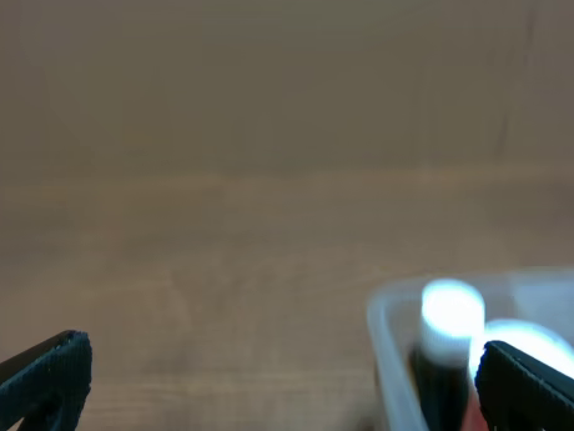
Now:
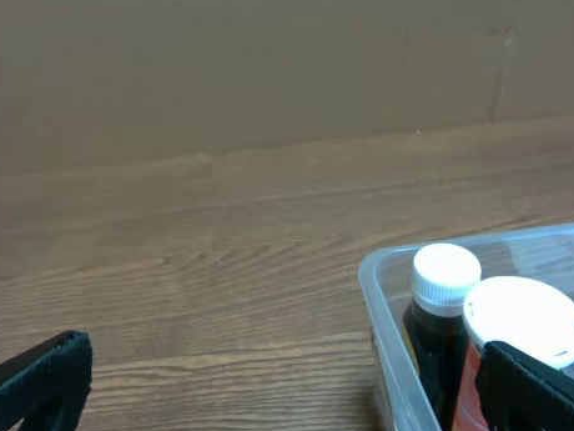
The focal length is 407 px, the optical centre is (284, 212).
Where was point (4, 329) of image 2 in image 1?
[12, 342]
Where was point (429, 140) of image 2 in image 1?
[437, 177]
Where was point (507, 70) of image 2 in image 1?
[514, 113]
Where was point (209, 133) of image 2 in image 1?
[221, 158]
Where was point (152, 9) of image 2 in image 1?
[176, 38]
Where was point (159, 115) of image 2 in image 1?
[174, 138]
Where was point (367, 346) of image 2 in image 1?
[370, 384]
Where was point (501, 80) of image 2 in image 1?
[508, 122]
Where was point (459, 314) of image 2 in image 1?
[464, 358]
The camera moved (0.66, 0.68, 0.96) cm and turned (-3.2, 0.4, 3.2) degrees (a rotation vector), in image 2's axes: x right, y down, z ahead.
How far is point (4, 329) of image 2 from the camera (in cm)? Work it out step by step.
Match in image 1: (12, 342)
Lens distortion: small
Without the rotation = (12, 342) rotated by (3.2, -0.4, -3.2) degrees = (20, 333)
Shift in x = 20 - 4 = 16 px
Pixels from centre = 20 - 284 = -264 px
Depth = (focal length · move right - pixels from centre · move ahead) / shift = (407 · 0.66 - (-264) · 0.96) / 16 = (268.62 - (-253.44)) / 16 = 522.06 / 16 = 32.6 cm
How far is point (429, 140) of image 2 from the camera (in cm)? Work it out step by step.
Match in image 1: (437, 177)
Lens distortion: small
Without the rotation = (437, 177) rotated by (3.2, -0.4, -3.2) degrees = (432, 146)
Shift in y = 146 - 140 = 6 px, too small to triangulate
Estimated depth ≈ 57.6 cm
